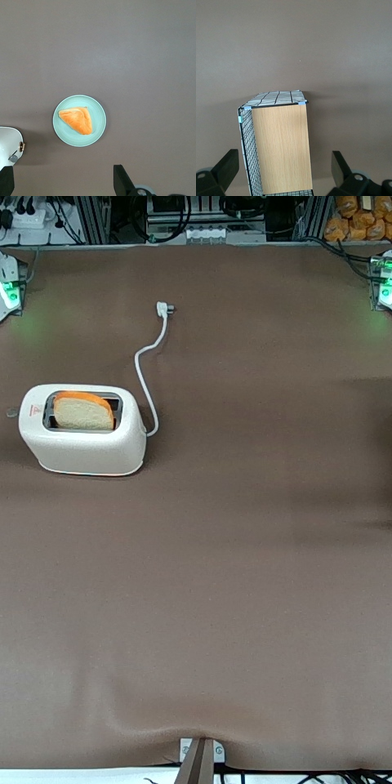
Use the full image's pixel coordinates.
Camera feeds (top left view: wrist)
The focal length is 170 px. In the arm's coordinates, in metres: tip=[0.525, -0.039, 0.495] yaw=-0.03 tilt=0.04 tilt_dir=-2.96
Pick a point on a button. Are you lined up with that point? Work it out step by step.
Button: at (13, 158)
Spot straight below the gripper: (78, 102)
Error right in the picture ≈ -0.206 m
Error up in the picture ≈ -0.160 m
Picture right, in the arm's axes = (cos(yaw), sin(yaw)) = (cos(-0.03), sin(-0.03)) = (1.000, -0.030)
Picture up, in the arm's axes = (-sin(yaw), cos(yaw)) = (0.030, 1.000)
Move = error right · picture right + error up · picture up = -0.206 · (1.000, -0.030) + (-0.160) · (0.030, 1.000) = (-0.211, -0.154) m
New position = tip + move = (0.525, -0.039) + (-0.211, -0.154) = (0.314, -0.193) m
Length of the move = √((-0.211)² + (-0.154)²) = 0.261 m
Lined up (within 0.02 m)? 0.261 ≥ 0.02, so no
